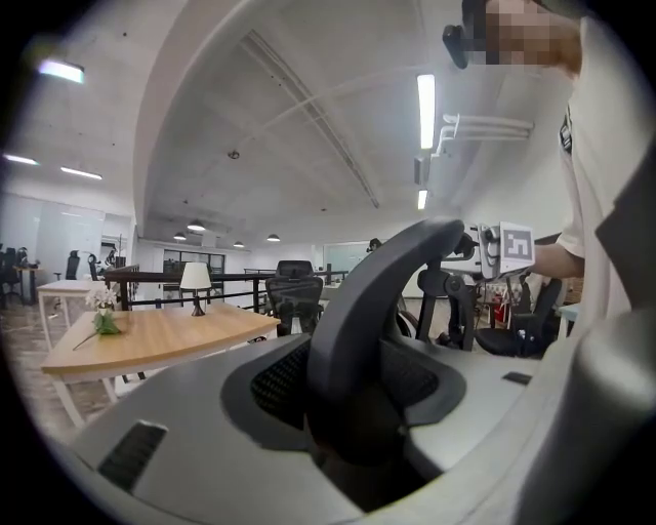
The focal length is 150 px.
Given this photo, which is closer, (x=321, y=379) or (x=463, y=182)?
(x=321, y=379)

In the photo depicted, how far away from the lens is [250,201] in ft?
16.326

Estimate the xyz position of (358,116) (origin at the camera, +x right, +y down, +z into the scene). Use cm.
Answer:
(34.7, -229.1, 195.3)

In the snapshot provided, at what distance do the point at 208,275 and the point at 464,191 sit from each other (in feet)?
17.594

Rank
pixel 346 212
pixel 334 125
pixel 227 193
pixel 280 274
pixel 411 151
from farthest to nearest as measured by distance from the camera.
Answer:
pixel 346 212
pixel 227 193
pixel 411 151
pixel 334 125
pixel 280 274

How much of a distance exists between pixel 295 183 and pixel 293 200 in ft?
3.726

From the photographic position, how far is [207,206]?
459.3 centimetres

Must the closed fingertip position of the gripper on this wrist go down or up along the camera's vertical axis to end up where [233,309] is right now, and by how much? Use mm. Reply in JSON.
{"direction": "down", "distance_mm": 382}

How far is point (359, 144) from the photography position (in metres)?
2.600

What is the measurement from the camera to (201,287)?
0.841m

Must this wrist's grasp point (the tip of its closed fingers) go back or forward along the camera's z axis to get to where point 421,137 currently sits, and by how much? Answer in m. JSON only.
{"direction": "forward", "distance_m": 1.552}

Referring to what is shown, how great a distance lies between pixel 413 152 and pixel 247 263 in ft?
23.323

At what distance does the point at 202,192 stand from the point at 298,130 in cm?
387.5

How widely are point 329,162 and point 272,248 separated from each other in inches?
173.44

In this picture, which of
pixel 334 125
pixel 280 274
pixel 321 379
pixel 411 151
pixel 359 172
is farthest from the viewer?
pixel 359 172

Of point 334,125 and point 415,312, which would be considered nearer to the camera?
point 334,125

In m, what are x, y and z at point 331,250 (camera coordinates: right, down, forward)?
(-0.194, -0.295, 6.007)

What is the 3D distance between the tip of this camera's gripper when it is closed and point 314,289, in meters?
1.388

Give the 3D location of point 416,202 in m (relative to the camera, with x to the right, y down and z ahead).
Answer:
(2.859, -1.995, 4.988)

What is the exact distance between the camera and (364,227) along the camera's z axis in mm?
5644

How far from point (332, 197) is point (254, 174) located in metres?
2.625

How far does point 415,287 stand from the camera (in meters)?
4.984

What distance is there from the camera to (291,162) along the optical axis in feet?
10.691

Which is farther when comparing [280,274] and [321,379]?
[280,274]

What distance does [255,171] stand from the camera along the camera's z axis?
3.439 m

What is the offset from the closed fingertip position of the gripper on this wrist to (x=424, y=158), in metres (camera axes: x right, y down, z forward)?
(1.404, -1.655, 1.910)

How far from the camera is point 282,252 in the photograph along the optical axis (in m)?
6.228
